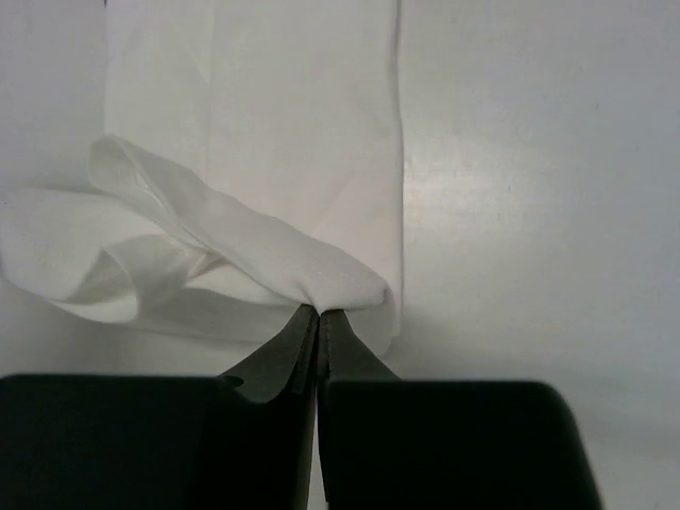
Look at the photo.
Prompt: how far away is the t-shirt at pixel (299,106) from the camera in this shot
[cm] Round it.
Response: It's 26 cm away.

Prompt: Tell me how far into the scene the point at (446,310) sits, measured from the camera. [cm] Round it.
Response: The camera is 24 cm from the point at (446,310).

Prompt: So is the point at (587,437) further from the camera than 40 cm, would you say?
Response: no

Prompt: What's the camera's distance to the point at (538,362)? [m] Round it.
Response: It's about 0.23 m away.

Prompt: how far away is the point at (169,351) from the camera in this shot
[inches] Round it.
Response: Close to 11 in.

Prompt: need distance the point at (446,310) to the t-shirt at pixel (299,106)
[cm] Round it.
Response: roughly 16 cm

